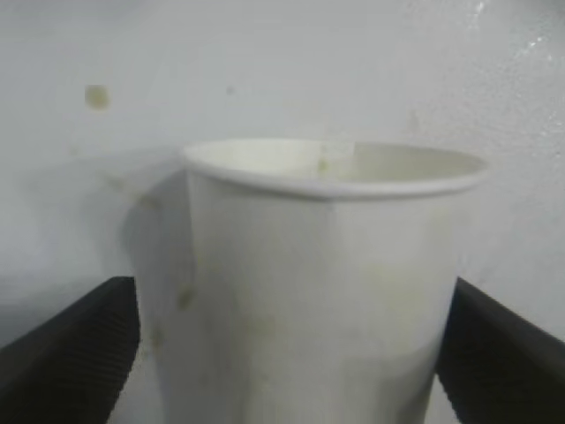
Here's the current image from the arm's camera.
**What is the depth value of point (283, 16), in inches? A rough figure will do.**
That's 5 inches.

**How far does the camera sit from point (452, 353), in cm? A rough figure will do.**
Maybe 11 centimeters.

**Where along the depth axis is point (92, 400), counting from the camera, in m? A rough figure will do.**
Depth: 0.10 meters.

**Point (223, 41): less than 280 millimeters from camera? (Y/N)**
Y

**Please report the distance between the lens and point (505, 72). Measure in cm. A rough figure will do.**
Estimated at 14 centimeters.

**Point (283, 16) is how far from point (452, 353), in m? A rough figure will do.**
I get 0.10 meters.

